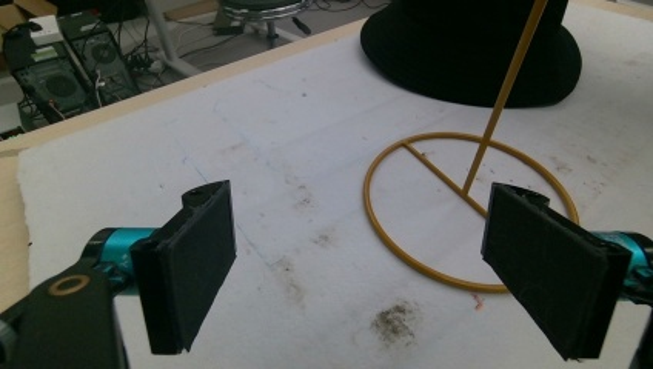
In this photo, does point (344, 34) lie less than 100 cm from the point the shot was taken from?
yep

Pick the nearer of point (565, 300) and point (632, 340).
point (565, 300)

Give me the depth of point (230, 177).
29.5 cm

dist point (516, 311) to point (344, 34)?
43.0 cm

